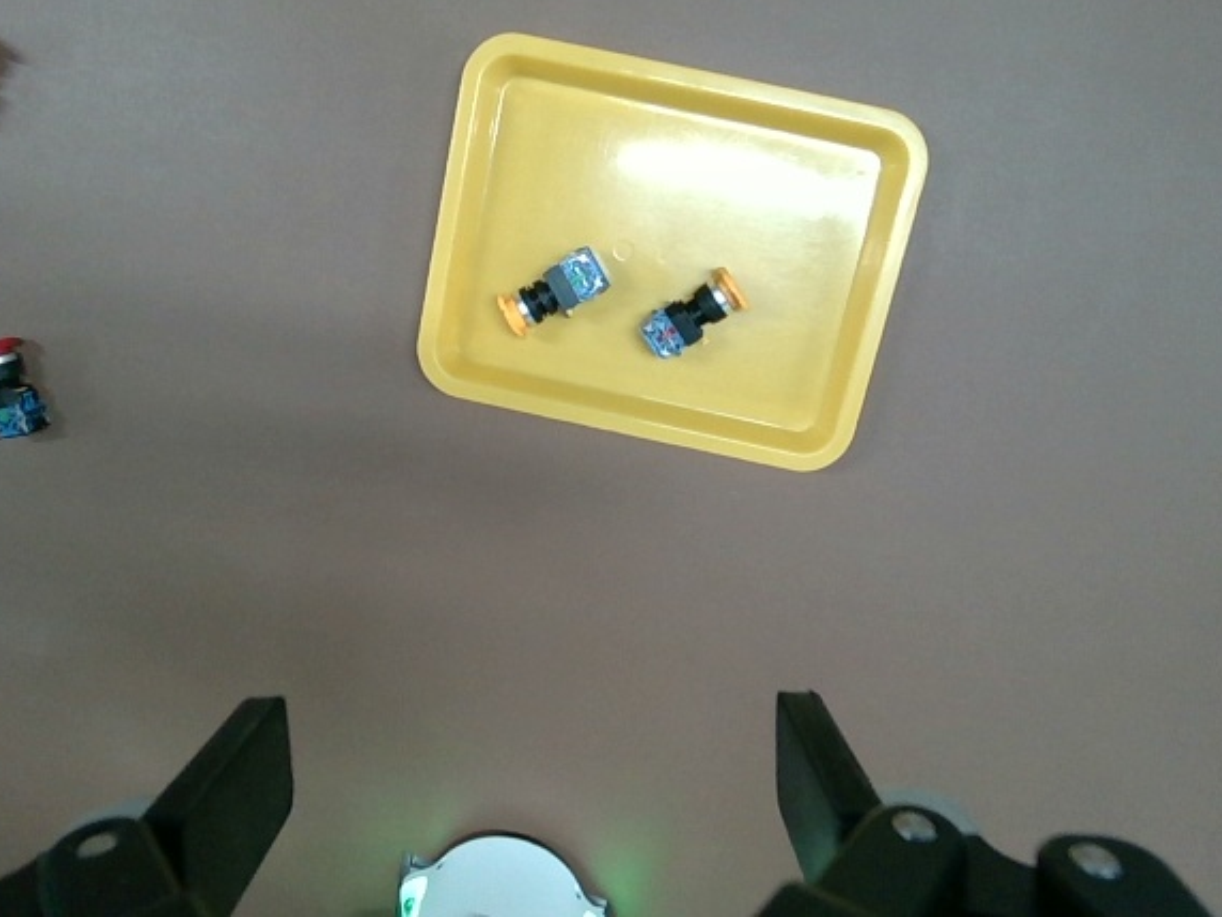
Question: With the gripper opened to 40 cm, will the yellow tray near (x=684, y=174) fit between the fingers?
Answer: yes

